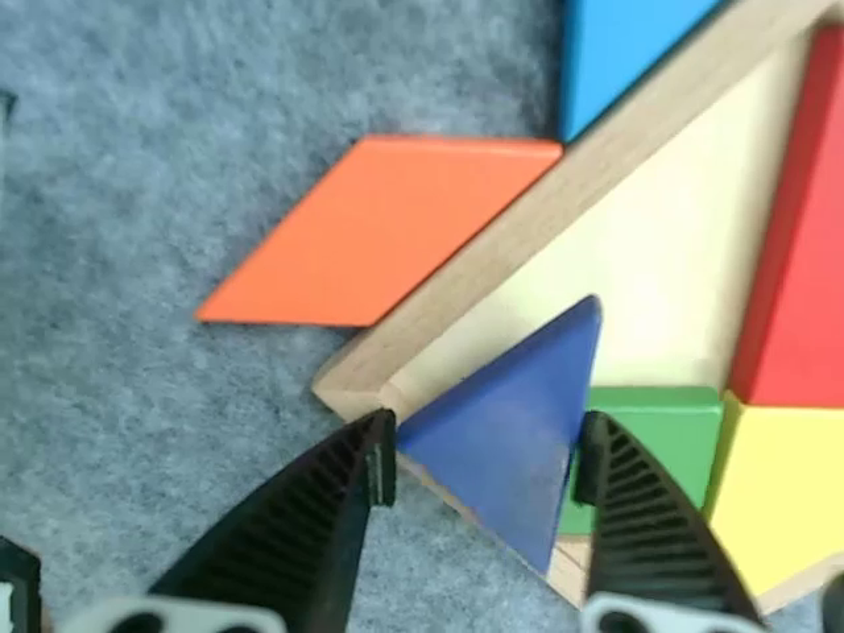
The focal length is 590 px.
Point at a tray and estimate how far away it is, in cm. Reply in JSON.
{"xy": [449, 297], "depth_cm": 11.1}
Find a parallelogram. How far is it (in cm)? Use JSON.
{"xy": [384, 224], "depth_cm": 10.5}
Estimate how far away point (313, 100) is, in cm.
10.5
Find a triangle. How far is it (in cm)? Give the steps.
Pixel: (508, 437)
Endpoints: (429, 403), (578, 438)
Span in the image = sqrt((578 - 429)^2 + (438 - 403)^2) = 153 px
Actual span ≈ 2.8 cm
Depth = focal length * actual span / span in the image = 590 * 2.8 / 153 = 10.8 cm
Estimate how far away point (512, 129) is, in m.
0.11
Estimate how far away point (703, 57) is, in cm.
9.3
